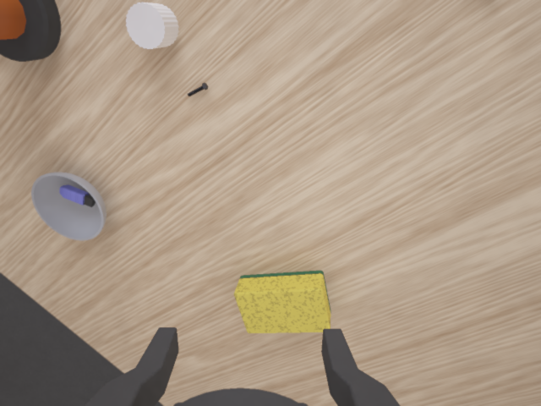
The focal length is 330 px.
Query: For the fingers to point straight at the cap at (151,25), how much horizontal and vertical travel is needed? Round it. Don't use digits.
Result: Left nine centimetres and up sixteen centimetres
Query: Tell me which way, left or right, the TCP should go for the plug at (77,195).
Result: Left
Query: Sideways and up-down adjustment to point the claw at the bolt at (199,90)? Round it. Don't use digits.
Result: Left six centimetres and up ten centimetres
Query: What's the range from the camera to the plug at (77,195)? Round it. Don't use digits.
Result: Forty-two centimetres
